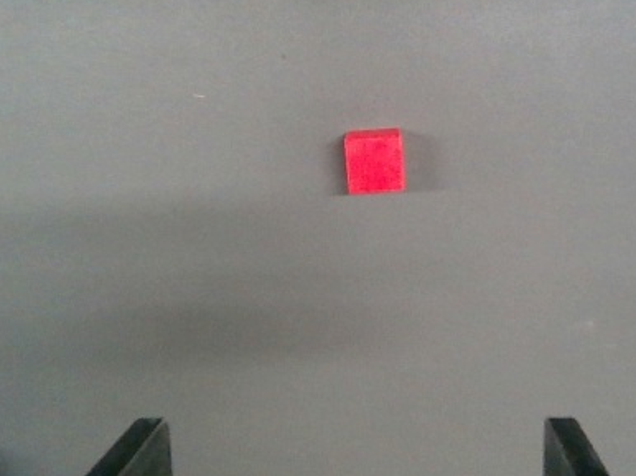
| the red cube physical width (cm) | 4 |
